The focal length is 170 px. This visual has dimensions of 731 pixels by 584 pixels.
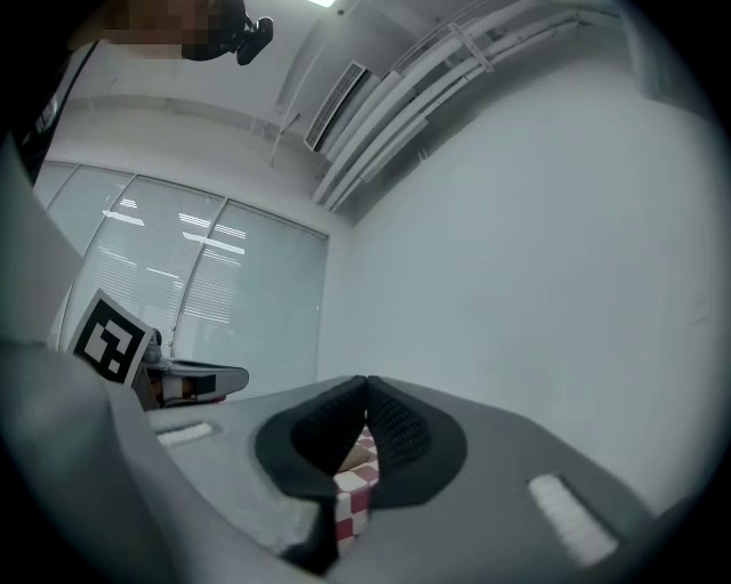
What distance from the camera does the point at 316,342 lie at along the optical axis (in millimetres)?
1400

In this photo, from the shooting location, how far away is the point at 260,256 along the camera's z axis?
131.5 cm

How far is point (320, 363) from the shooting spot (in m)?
1.342

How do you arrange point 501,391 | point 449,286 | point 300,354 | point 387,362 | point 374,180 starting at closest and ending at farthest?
point 501,391 < point 449,286 < point 387,362 < point 300,354 < point 374,180

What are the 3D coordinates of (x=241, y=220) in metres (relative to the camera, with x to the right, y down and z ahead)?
(-1.121, -0.645, 1.276)

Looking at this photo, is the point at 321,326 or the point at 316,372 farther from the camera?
the point at 321,326

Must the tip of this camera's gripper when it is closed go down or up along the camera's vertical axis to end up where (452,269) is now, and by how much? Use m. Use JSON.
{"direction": "up", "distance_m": 0.174}

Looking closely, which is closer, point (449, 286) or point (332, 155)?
point (449, 286)

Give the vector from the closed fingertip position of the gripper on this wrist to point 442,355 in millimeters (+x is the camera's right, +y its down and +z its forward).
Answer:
(380, 257, 675)

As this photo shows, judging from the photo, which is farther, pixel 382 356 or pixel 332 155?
pixel 332 155

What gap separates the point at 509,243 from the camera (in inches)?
24.62

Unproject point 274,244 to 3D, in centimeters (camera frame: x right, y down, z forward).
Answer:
(-83.1, -43.3, 141.5)

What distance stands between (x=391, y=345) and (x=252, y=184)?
1.981 m

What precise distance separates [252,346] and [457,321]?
1.338m

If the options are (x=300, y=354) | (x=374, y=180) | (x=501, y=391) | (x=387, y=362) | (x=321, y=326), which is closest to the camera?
(x=501, y=391)

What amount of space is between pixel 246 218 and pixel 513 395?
7.020ft

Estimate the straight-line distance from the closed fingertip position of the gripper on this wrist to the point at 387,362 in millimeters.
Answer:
1042

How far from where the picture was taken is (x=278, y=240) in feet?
4.752

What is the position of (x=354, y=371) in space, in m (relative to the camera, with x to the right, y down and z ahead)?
(-0.098, 0.633, 1.308)

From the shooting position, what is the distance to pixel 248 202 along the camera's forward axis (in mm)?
1307

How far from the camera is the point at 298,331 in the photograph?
1.339 m

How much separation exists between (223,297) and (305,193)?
1.417 m

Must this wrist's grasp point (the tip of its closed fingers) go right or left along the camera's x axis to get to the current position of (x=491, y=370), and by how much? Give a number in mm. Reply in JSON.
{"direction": "right", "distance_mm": 520}

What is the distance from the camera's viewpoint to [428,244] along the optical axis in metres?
1.020

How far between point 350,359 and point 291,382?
0.503m

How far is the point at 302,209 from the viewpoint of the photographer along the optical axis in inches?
65.99

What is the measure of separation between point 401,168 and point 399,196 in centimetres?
41.0
